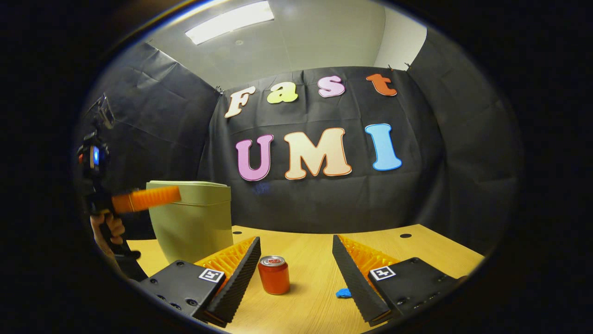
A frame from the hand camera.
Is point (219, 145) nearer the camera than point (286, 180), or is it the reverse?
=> Of point (219, 145) and point (286, 180), the camera is closer to point (286, 180).
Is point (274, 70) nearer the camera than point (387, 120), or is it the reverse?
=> Of point (274, 70) and point (387, 120), the camera is closer to point (387, 120).
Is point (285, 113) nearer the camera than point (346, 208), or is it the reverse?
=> Of point (285, 113) and point (346, 208), the camera is closer to point (346, 208).
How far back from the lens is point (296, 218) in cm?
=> The camera depth at point (296, 218) is 80.0 centimetres.
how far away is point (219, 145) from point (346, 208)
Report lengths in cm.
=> Straight-line distance, point (346, 208) to point (219, 145): 103.5 centimetres.
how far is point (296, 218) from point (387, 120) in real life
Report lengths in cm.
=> From point (387, 120) to point (296, 218) it is 86.5 centimetres.
